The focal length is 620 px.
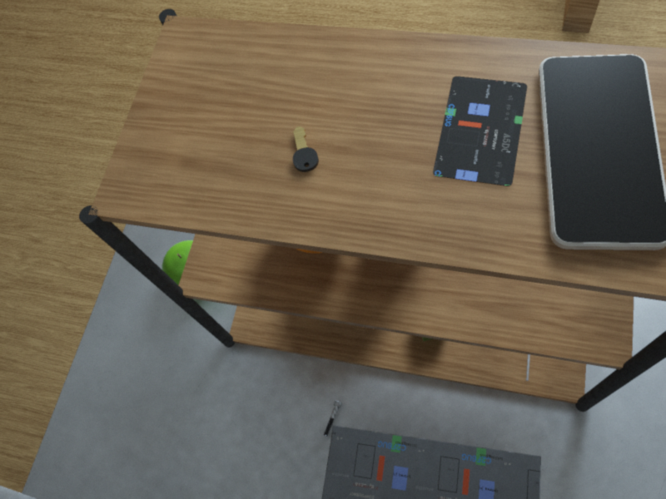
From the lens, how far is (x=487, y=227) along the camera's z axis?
16.08 inches

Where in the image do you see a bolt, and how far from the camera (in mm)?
[332,417], 721 mm

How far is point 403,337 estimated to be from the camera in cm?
74.6

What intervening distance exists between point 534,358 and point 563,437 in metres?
0.090

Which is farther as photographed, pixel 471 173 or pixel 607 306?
pixel 607 306

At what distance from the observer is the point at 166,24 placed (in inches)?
20.51

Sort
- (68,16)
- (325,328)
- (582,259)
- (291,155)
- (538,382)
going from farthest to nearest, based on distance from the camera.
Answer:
(68,16), (325,328), (538,382), (291,155), (582,259)

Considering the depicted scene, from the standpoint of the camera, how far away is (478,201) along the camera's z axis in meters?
0.417

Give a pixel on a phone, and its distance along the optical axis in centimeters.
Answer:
(602, 154), 40.9 centimeters

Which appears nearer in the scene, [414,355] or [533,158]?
[533,158]

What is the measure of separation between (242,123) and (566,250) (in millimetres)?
249

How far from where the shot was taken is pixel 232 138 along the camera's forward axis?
1.526ft

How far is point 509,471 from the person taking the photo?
0.484m

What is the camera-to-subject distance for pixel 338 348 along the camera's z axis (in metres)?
0.752

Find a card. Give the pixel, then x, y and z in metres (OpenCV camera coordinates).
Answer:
(481, 130), at (0.105, -0.084, 0.437)

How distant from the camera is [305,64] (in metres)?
0.484

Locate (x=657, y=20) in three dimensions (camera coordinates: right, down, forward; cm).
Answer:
(87.6, -61.9, 167.3)

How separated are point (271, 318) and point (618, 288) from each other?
475 millimetres

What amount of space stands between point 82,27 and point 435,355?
5.711 feet

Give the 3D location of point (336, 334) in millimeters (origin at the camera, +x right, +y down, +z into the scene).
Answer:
(5, 105, 758)

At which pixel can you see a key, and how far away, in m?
(304, 152), 0.447 m
